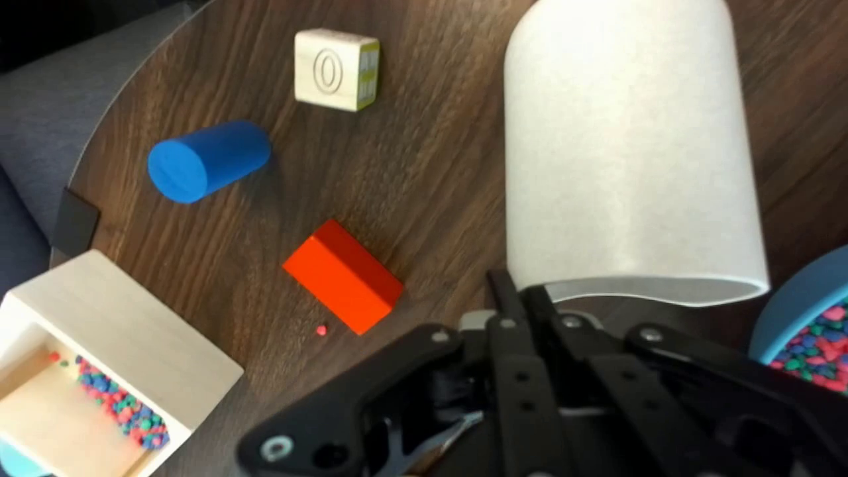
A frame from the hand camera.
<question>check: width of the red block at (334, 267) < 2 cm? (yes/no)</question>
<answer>No</answer>
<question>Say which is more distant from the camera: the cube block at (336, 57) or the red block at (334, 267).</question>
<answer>The red block</answer>
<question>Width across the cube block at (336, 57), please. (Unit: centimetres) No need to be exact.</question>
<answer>4 cm</answer>
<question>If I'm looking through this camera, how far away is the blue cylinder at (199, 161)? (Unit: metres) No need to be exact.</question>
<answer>0.22 m</answer>
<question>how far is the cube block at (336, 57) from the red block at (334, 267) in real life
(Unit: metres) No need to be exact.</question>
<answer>0.11 m</answer>
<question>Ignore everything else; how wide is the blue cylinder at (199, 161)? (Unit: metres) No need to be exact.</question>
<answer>0.03 m</answer>
